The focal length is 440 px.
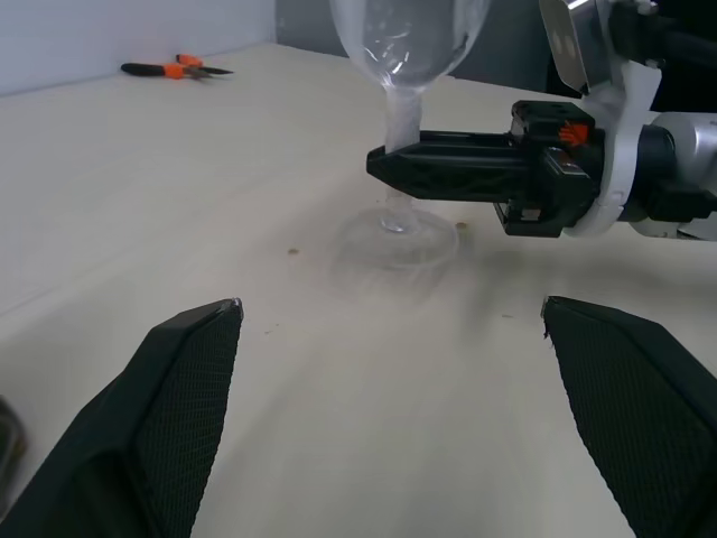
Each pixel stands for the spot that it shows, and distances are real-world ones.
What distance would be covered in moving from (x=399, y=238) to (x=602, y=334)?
0.710 feet

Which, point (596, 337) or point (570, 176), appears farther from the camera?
point (570, 176)

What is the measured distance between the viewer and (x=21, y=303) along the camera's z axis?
0.749 feet

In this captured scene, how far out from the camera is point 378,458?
0.168 m

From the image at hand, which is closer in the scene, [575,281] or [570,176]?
[570,176]

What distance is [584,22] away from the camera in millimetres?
173

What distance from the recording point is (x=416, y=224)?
0.304 meters

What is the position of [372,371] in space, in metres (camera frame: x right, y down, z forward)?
(0.006, 0.047, 0.204)

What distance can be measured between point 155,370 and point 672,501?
0.259 feet

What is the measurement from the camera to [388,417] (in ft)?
0.604

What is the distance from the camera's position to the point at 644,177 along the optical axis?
201 millimetres

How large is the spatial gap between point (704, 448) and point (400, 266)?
0.214 meters

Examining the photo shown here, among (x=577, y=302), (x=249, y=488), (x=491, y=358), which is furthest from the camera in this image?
(x=491, y=358)

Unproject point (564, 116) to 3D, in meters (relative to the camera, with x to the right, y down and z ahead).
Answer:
(0.095, -0.072, 0.203)

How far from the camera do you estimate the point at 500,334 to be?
22.6 centimetres

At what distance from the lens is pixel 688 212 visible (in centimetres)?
19.8

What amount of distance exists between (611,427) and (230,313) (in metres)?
0.077

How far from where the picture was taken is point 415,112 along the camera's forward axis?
0.668 feet

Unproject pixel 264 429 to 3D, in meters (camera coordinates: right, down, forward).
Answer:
(-0.038, 0.064, 0.176)

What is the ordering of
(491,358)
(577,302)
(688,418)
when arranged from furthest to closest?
(491,358) → (577,302) → (688,418)

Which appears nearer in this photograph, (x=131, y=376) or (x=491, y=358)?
(x=131, y=376)
